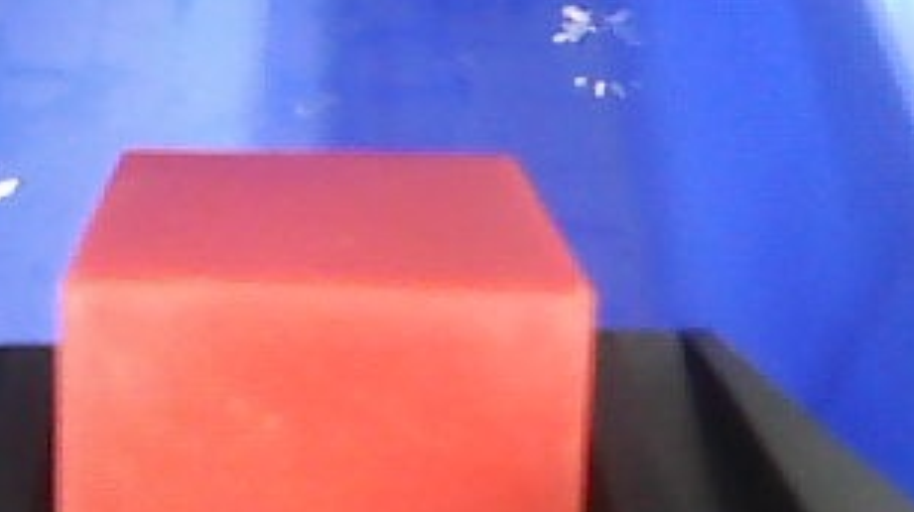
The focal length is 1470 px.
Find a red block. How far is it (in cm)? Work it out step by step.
Position in the image: (323, 465)
Endpoints: (55, 464), (587, 464)
Span in pixels = 587 - 55 = 532 px
True span ≈ 3.5 cm
Depth = focal length * true span / span in pixels = 1470 * 3.5 / 532 = 9.7 cm
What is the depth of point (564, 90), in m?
0.519
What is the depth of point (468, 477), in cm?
9.6
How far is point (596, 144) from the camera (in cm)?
49.9
